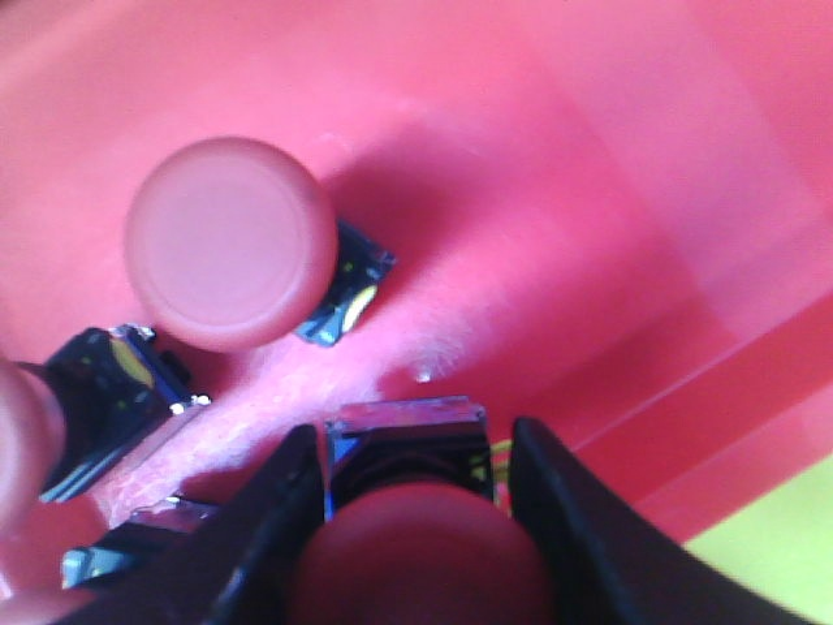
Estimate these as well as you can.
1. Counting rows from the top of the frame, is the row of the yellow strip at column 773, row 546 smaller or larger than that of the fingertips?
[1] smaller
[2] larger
[2] larger
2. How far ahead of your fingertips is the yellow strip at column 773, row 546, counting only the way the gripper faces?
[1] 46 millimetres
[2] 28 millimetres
[1] 46 millimetres
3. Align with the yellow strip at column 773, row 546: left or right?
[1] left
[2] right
[2] right
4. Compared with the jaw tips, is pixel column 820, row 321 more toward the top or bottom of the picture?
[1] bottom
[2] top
[2] top
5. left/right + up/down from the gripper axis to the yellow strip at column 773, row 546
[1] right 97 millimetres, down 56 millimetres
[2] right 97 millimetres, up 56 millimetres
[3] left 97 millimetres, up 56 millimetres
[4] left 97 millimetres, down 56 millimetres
[1] right 97 millimetres, down 56 millimetres
